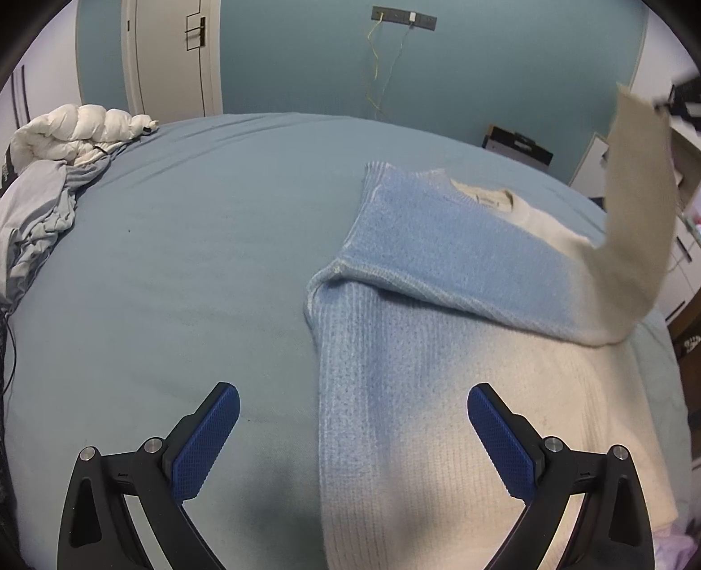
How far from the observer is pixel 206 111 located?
1436mm

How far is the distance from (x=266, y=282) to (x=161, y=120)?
214.4cm

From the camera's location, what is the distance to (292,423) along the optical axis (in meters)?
0.221

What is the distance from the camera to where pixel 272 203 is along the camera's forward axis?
40.8 centimetres

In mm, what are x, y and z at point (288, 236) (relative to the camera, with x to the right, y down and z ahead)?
(-83, -66, 365)

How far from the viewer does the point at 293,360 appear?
0.261 m

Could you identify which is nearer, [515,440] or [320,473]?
[515,440]

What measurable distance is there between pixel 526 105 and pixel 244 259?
68.95 inches

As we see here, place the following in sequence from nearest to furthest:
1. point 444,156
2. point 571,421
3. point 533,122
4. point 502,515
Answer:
1. point 502,515
2. point 571,421
3. point 444,156
4. point 533,122

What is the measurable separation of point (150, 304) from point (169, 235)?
0.124 meters

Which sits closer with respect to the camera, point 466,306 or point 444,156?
point 466,306

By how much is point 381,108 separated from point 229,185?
1.318 m

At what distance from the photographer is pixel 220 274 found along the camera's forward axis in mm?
314

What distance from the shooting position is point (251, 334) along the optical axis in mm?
272

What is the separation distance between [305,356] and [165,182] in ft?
1.503

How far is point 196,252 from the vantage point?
33.3 centimetres

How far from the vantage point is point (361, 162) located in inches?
20.61

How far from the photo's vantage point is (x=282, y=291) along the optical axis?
309mm

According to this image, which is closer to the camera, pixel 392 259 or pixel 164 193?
pixel 392 259

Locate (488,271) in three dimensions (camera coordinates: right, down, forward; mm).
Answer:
(185, -21, 341)

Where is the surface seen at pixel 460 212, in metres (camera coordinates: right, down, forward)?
(0.179, -0.120, 0.416)

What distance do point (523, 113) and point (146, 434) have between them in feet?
6.442

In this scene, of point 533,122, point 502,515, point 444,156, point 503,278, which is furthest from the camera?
point 533,122
